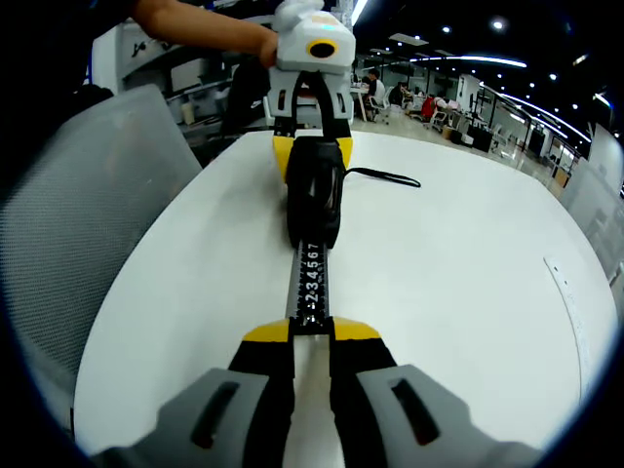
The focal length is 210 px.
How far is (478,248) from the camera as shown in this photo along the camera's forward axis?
0.19 metres

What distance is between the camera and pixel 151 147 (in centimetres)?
22.1

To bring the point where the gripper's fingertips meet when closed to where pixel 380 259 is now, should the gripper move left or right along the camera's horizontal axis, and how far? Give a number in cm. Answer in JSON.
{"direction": "right", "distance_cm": 5.5}

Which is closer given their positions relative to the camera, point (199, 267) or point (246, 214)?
point (199, 267)

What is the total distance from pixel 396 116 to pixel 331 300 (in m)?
5.29

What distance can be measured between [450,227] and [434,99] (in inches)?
190.14

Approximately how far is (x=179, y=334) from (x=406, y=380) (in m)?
0.15

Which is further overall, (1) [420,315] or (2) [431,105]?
(2) [431,105]

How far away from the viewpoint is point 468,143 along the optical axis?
3040 mm

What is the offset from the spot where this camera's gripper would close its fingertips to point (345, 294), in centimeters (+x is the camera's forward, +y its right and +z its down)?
(2.6, 1.9, -1.5)

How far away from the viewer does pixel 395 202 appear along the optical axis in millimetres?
246

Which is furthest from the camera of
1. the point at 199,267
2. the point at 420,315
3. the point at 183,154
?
the point at 183,154

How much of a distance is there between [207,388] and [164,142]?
1.149 feet

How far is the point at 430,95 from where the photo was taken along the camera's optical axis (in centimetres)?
388.3

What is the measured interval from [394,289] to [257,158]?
316 mm

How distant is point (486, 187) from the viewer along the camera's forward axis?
31.3cm

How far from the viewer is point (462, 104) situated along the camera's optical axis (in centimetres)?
320.3

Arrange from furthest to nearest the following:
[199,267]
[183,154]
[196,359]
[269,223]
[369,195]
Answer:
[183,154]
[369,195]
[269,223]
[199,267]
[196,359]

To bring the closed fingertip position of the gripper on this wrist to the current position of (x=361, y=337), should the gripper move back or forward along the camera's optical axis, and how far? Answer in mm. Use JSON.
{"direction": "back", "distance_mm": 40}

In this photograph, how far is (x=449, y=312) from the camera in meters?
0.13

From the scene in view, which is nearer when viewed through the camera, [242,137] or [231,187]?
[231,187]

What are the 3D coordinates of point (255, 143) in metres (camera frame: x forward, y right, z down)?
(0.418, -0.133, -0.203)

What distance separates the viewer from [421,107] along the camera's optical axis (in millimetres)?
3738

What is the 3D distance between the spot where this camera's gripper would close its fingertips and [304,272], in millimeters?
44

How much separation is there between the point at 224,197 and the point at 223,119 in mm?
1016

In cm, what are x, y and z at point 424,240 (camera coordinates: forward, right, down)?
(19.6, 11.6, 0.6)

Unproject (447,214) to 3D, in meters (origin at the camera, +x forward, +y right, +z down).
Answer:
(0.234, 0.176, -0.027)
